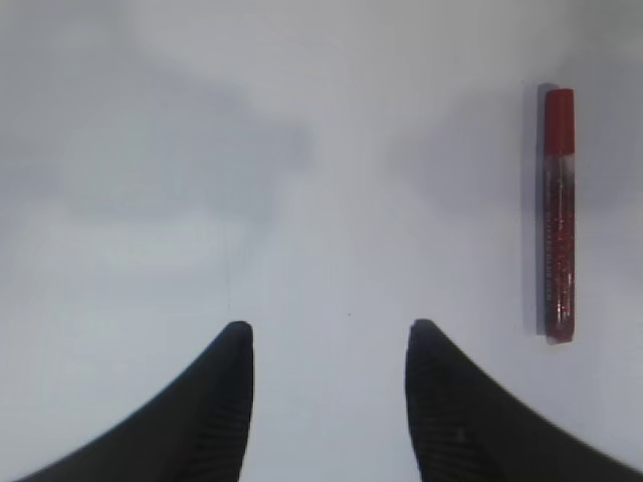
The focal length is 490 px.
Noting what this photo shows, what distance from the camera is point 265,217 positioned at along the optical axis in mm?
246

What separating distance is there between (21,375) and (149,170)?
0.118m

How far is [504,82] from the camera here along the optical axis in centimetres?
25.0

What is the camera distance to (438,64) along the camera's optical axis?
0.247 m

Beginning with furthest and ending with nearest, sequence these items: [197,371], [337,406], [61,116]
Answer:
[337,406], [61,116], [197,371]

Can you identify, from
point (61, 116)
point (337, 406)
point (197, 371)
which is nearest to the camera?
point (197, 371)

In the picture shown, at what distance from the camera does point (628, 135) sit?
25.8cm

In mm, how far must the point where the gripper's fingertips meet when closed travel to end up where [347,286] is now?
132

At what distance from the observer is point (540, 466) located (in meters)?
0.064

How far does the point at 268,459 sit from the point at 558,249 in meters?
0.182

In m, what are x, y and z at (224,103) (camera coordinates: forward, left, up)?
(0.240, 0.047, 0.059)

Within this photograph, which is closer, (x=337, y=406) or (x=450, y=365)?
(x=450, y=365)

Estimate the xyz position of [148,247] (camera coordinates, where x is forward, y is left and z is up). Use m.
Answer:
(0.243, 0.085, -0.011)

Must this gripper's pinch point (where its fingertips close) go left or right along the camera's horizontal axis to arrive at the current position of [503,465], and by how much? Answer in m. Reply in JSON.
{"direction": "right", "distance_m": 0.021}

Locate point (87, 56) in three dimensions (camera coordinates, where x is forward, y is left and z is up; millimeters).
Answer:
(234, 110, 79)

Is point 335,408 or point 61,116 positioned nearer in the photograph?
point 61,116

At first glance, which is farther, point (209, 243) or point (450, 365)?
point (209, 243)

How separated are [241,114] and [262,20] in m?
0.046

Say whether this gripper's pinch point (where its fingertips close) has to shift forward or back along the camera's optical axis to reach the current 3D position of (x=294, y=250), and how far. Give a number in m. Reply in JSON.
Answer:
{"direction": "forward", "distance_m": 0.128}

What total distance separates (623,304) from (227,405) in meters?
0.248

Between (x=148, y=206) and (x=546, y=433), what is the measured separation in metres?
0.209

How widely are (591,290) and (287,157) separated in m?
0.174

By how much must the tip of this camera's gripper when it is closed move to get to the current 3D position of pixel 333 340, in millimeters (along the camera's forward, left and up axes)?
(134, -4, -28)

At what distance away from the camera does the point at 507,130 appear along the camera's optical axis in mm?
252

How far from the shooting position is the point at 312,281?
0.823 ft

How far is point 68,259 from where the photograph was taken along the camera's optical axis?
241 mm

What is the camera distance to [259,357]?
0.252 m
